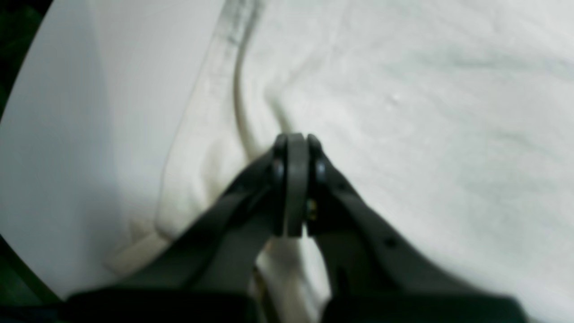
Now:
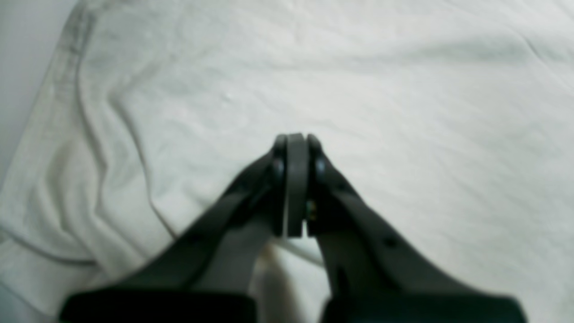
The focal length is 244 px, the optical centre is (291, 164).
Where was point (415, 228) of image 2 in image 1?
out of view
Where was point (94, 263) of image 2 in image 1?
hidden
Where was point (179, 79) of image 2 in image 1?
[342, 76]
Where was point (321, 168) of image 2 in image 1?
on the gripper
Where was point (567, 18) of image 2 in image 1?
out of view
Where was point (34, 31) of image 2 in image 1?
[191, 20]
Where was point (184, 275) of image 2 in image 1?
on the gripper
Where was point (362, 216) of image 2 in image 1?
on the gripper
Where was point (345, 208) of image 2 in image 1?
on the gripper
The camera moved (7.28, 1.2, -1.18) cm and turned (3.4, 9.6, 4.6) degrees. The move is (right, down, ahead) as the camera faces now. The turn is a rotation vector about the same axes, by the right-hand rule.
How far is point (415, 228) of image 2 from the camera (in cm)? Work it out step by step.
Same point in image 1: out of view, so can't triangulate
Estimated depth: about 15.3 cm
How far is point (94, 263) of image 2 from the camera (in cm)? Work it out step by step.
Same point in image 1: hidden, so can't triangulate
Estimated depth: about 14.8 cm
